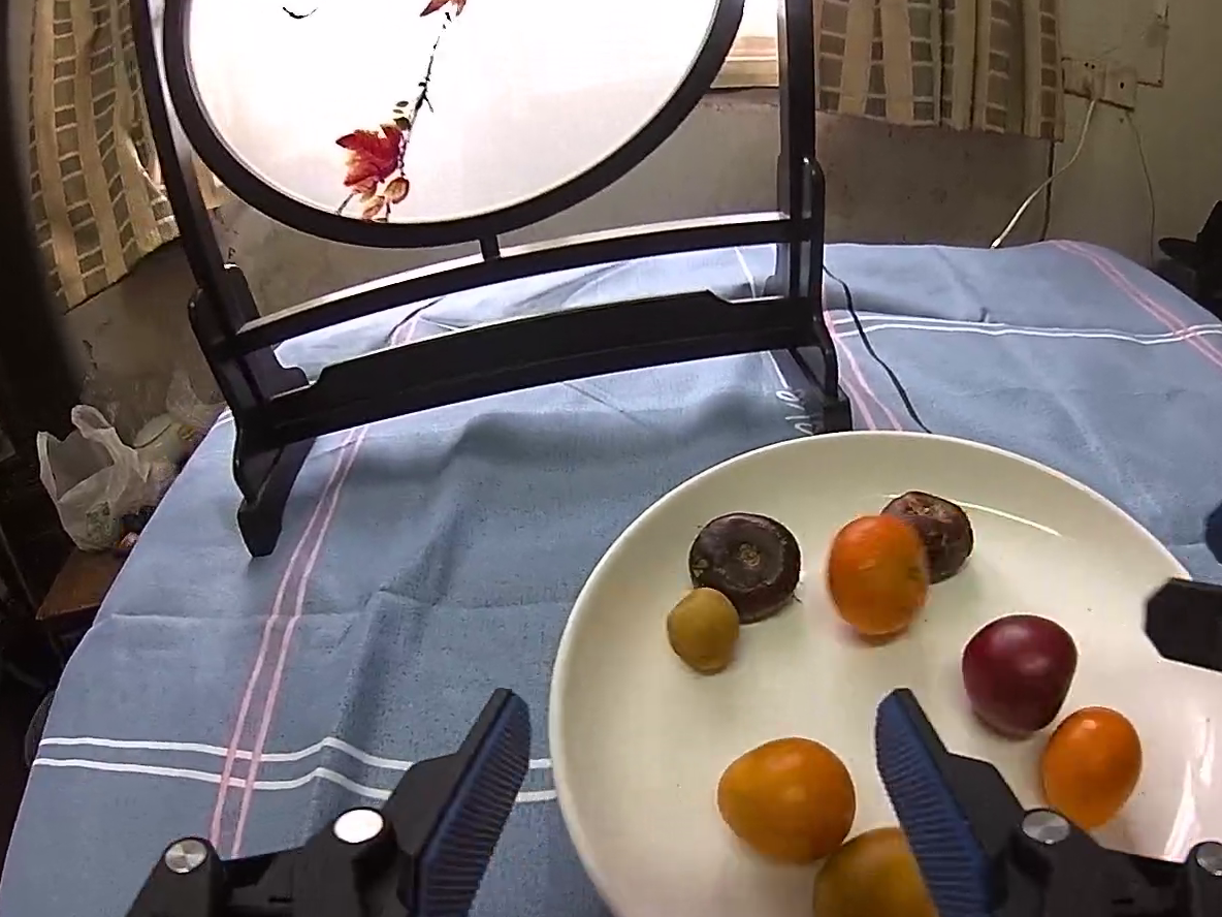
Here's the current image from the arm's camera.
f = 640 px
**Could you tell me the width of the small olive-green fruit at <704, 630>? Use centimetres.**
2.8 centimetres.

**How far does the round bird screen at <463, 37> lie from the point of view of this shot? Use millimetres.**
216 millimetres.

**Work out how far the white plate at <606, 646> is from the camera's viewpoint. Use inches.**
8.5 inches.

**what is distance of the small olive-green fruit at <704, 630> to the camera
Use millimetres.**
219 millimetres.

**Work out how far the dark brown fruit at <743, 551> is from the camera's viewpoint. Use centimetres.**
24.2 centimetres.

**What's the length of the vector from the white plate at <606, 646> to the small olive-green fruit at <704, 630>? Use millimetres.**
35 millimetres.

